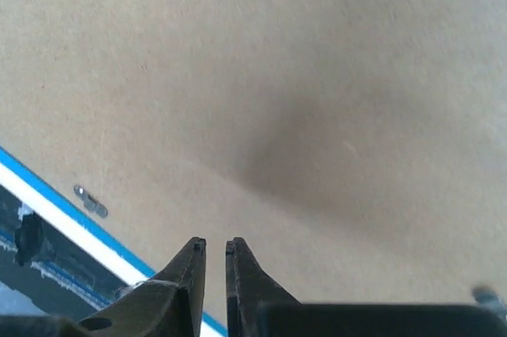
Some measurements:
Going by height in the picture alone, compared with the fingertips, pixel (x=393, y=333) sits lower.
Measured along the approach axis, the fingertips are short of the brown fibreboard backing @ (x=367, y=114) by 3 cm.
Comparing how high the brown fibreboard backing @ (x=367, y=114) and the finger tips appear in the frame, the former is higher.
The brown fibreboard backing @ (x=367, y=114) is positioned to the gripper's right.
